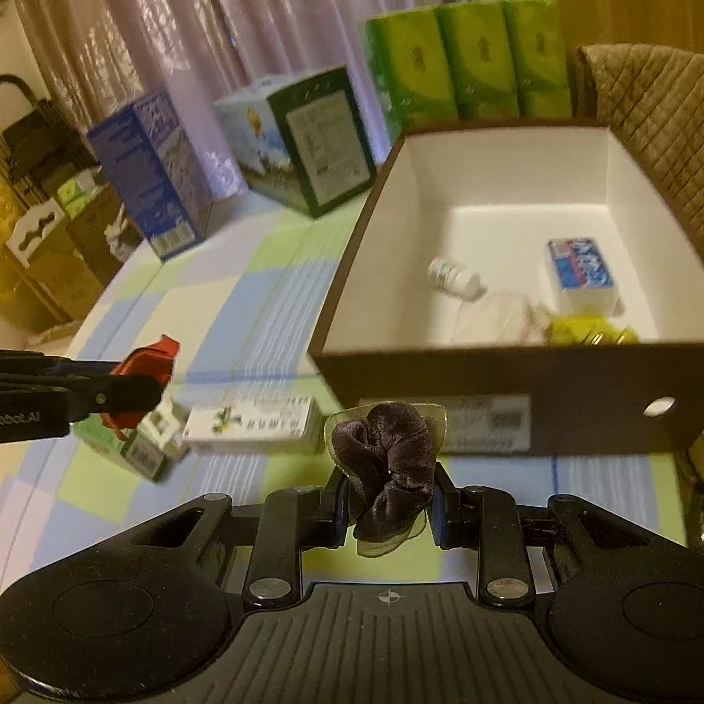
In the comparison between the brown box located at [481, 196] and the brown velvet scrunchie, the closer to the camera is the brown velvet scrunchie.
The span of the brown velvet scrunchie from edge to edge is 2.8 cm.
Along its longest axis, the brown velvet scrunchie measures 4.2 cm.
